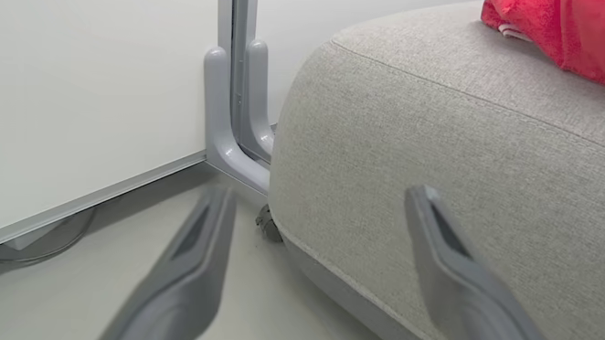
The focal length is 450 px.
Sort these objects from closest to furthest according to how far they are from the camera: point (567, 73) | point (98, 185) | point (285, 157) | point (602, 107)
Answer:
1. point (602, 107)
2. point (567, 73)
3. point (285, 157)
4. point (98, 185)

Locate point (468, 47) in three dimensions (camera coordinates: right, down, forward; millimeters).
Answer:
(141, -105, 370)

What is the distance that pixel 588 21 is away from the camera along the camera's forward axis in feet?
0.910

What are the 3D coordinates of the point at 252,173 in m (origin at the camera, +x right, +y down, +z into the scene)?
(-0.076, 0.004, 0.697)

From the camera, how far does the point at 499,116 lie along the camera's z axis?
1.029 ft

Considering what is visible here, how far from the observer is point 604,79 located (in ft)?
0.982

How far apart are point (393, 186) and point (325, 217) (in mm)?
96

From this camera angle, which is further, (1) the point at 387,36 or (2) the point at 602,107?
(1) the point at 387,36

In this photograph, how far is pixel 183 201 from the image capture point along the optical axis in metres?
0.737

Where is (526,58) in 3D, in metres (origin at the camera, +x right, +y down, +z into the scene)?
(0.180, -0.090, 0.346)

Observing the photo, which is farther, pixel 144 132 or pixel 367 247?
pixel 144 132

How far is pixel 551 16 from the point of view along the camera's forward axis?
1.045 feet

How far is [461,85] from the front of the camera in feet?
1.112

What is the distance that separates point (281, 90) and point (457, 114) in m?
0.507

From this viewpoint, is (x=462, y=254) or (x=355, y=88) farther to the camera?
(x=355, y=88)

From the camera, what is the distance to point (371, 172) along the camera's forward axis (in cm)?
38.5

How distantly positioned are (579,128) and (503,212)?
2.98 inches

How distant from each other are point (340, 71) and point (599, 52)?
207mm

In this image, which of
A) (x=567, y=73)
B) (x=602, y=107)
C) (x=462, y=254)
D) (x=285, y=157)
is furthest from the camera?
(x=285, y=157)

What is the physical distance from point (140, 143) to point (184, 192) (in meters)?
0.154

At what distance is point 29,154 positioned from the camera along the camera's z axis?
0.524 metres

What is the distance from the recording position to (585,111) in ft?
0.956

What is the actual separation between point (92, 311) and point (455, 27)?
0.512m
